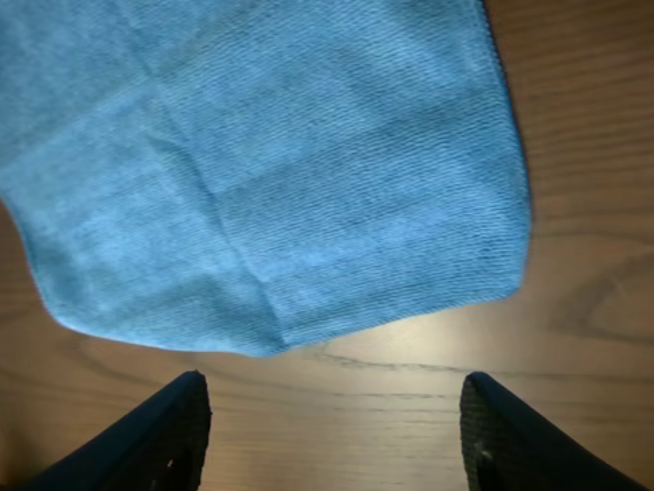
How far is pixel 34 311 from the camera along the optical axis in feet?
1.056

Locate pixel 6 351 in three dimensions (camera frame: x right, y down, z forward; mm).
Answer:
(-255, 84, 350)

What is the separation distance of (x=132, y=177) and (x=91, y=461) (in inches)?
8.36

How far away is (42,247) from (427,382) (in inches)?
9.99

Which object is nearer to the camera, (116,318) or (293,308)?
(293,308)

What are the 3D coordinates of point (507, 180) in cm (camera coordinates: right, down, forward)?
(7.9, -2.8, 19.3)

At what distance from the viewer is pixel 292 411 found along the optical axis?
0.290 meters

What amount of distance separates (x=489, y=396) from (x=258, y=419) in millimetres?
251

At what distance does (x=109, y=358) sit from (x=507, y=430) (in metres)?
0.314

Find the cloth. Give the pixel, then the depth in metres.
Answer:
[251, 162], 0.228 metres

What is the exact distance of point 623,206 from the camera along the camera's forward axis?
0.619 ft

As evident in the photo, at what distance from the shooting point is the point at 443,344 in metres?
0.240

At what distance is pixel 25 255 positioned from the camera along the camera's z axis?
0.302 metres

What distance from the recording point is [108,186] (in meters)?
0.256

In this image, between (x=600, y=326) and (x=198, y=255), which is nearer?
(x=600, y=326)

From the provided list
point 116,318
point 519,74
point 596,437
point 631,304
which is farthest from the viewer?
point 116,318

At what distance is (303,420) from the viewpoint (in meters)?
0.290

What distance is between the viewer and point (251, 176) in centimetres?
23.1
